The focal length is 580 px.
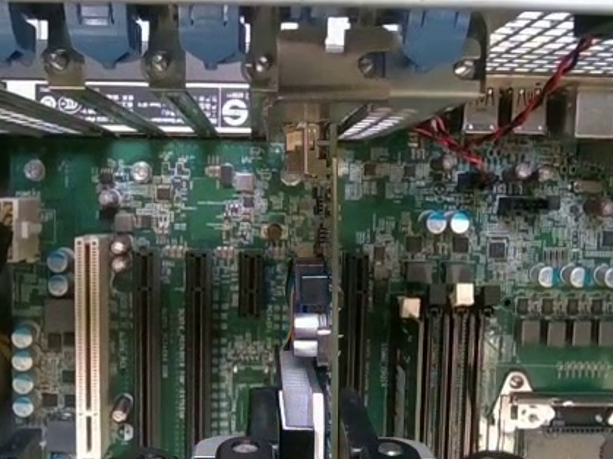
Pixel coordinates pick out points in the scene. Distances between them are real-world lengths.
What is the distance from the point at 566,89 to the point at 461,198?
0.175 feet

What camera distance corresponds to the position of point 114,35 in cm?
10.0

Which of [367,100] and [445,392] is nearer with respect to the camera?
[367,100]

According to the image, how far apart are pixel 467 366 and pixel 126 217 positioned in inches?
5.79

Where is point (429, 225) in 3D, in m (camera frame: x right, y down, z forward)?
(0.046, -0.001, 0.223)

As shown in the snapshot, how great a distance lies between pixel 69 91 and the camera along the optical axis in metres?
0.117

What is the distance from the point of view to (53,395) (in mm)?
222

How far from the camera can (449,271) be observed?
229mm

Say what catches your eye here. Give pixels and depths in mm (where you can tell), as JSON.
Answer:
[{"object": "gpu", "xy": [307, 310]}, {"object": "CPU socket", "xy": [585, 436], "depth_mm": 242}]

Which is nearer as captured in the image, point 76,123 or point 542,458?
point 76,123

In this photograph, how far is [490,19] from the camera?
0.366 ft

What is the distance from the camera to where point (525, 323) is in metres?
0.231

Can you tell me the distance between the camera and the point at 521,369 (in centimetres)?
23.9

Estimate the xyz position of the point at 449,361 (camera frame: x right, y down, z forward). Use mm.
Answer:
(56, 52, 232)

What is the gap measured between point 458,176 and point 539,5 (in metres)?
0.153

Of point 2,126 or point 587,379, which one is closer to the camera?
point 2,126

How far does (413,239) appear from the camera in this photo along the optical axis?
231 millimetres

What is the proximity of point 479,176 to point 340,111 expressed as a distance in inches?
3.80
